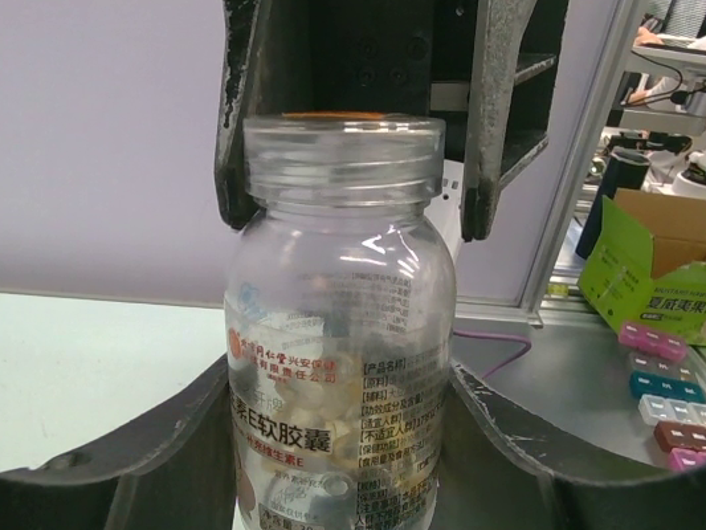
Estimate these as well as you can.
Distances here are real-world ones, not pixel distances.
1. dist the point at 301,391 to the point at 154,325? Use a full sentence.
The segment joining the point at 301,391 and the point at 154,325 has a length of 71.3 centimetres.
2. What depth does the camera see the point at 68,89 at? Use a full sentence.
The camera is separated from the point at 68,89 by 69.3 centimetres.
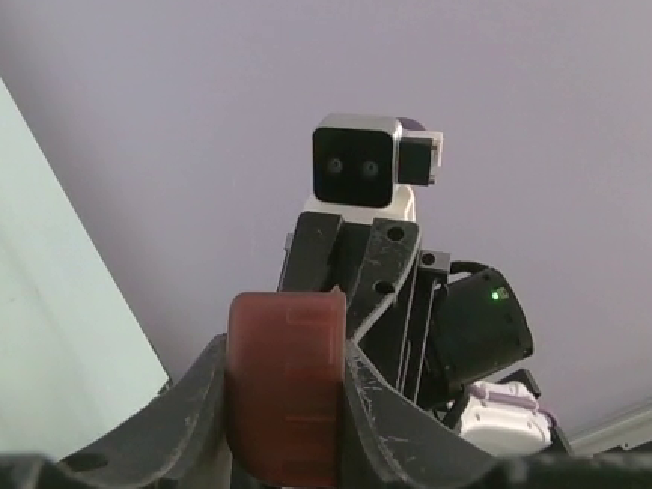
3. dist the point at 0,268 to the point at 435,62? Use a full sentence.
The segment joining the point at 0,268 and the point at 435,62 has a length of 55.4 centimetres.
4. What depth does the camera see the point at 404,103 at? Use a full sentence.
The camera is separated from the point at 404,103 by 76.0 centimetres.
